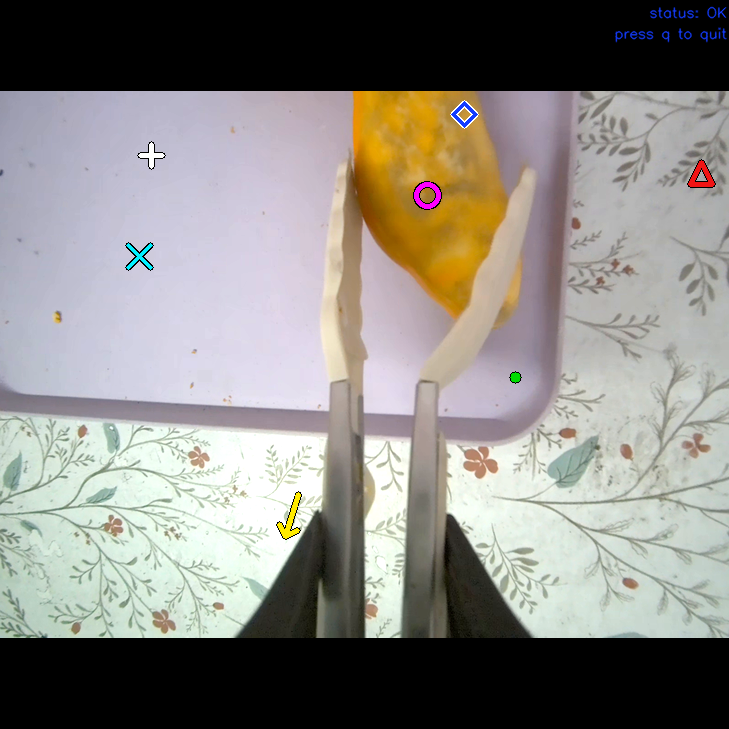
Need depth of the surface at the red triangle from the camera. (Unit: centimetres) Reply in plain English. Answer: The camera is 13.4 cm from the surface at the red triangle.
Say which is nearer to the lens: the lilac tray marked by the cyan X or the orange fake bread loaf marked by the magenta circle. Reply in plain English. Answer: The orange fake bread loaf sits closer.
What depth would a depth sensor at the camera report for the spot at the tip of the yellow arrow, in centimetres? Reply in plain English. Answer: Around 20.6 cm.
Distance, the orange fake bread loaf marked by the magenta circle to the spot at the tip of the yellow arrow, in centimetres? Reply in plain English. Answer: roughly 20.3 cm
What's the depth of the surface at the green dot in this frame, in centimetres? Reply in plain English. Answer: It's roughly 16.1 cm from the lens.
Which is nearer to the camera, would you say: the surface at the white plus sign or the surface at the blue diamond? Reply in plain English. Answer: The surface at the blue diamond is nearer.
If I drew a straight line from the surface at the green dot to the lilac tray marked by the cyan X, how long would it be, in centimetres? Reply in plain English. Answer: Approximately 23.6 cm.
